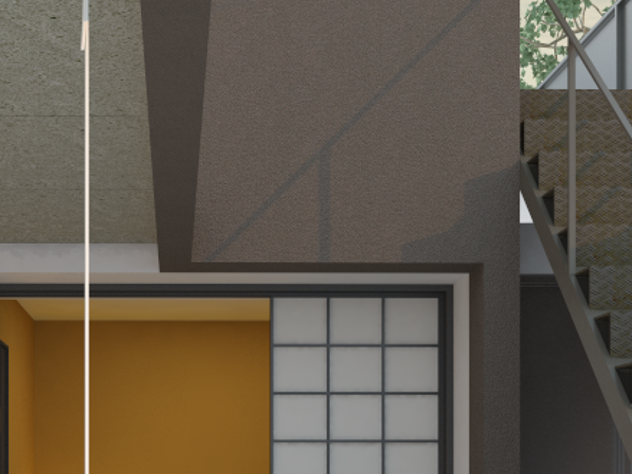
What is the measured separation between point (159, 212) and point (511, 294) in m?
2.04

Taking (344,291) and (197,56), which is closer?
(197,56)

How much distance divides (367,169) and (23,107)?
8.22 feet

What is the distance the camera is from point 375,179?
20.9ft

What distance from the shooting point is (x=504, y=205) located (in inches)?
252

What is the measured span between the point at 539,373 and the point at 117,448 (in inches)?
151

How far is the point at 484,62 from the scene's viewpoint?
653cm

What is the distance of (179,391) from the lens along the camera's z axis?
9.51 meters

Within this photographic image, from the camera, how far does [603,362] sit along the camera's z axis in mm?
5078

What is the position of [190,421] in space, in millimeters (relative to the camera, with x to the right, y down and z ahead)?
(-933, 1365, 9474)

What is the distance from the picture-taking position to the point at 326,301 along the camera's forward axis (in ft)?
23.0

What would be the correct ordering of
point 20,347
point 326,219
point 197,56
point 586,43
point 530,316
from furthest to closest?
point 586,43
point 20,347
point 530,316
point 326,219
point 197,56

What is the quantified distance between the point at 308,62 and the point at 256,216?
2.58ft

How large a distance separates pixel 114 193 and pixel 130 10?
2075 millimetres

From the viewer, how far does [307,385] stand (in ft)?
22.7

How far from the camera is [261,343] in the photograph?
31.6 ft

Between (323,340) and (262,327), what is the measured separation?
2724mm

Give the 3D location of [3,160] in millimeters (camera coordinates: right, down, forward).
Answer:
(-1169, -289, 4809)

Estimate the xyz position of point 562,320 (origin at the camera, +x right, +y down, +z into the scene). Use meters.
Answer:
(1.27, 0.44, 6.77)

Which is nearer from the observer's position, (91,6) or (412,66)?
(91,6)

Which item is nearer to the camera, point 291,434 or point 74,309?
point 291,434

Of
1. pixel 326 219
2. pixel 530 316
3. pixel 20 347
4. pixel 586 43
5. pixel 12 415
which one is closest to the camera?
pixel 326 219

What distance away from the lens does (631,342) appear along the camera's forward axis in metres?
5.10
